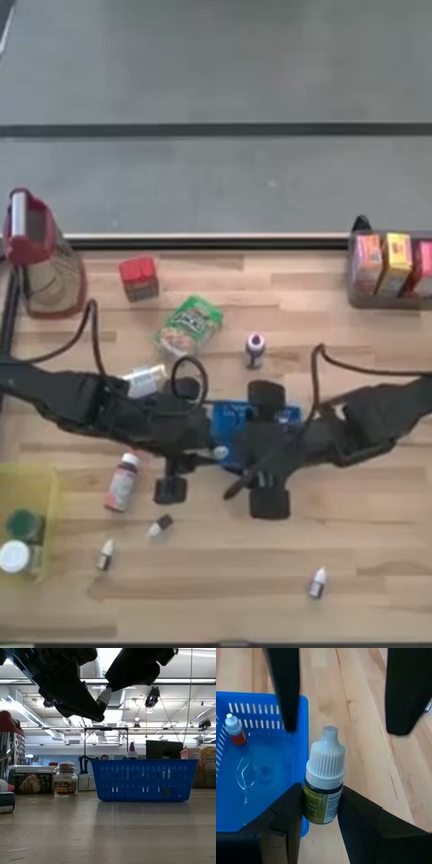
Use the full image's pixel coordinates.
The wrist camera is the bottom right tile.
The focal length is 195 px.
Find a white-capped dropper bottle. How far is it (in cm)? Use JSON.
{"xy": [322, 785], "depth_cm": 8.2}
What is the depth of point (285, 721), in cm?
6.6
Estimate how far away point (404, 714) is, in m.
0.074
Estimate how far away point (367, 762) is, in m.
0.253
